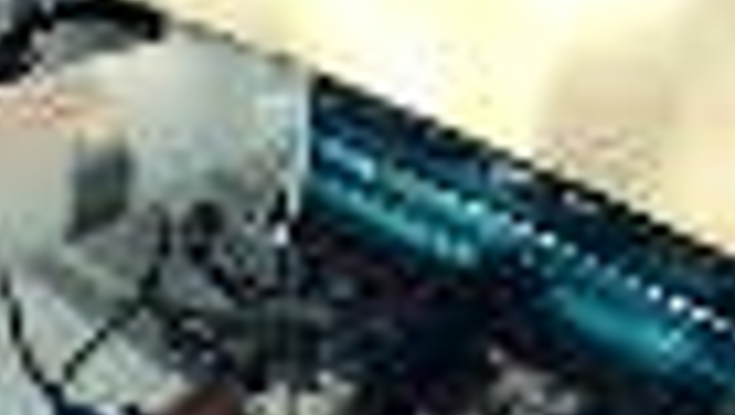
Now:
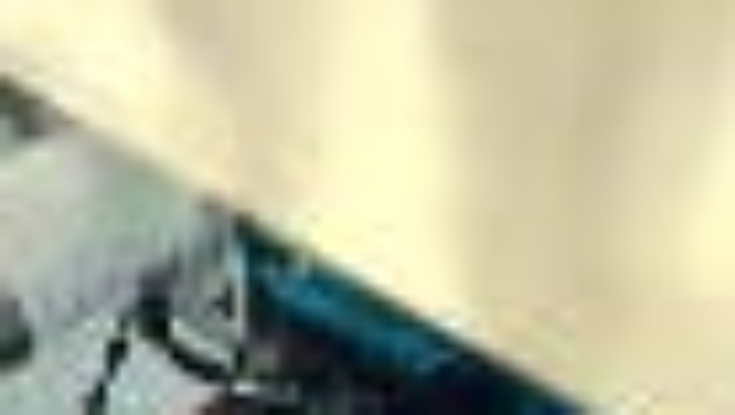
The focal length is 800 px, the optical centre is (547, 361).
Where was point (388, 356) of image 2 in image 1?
[428, 252]
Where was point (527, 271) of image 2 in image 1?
[613, 100]
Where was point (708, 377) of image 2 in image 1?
out of view
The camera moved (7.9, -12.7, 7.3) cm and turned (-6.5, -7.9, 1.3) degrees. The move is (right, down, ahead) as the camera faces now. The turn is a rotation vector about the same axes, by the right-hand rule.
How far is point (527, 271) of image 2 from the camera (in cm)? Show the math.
In image 1: (613, 100)
Lens distortion: too large to triangulate
Depth by eye ≈ 25.0 cm
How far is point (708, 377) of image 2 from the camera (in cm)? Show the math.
In image 1: out of view, so can't triangulate
Depth by eye ≈ 23.5 cm
